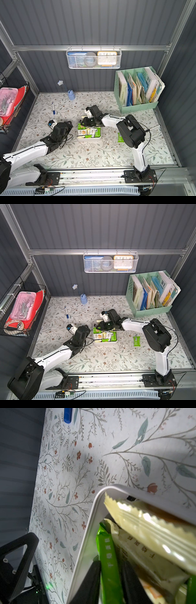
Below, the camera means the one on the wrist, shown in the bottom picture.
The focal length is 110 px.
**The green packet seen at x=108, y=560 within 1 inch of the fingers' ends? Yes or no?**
yes

